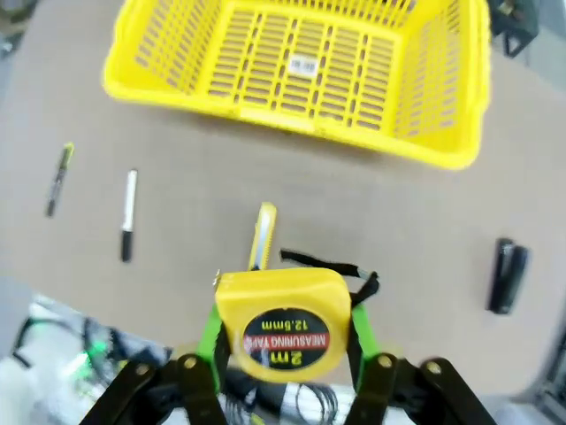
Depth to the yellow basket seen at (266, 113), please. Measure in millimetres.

~249 mm

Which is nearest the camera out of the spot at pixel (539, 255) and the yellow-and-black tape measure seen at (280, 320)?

The yellow-and-black tape measure seen at (280, 320)

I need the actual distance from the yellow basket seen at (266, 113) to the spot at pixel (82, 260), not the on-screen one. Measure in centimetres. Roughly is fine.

~41 cm

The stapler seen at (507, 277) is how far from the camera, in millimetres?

~401 mm

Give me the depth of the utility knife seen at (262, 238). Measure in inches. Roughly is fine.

~17 in

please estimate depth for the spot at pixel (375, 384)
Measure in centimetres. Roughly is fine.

~9 cm

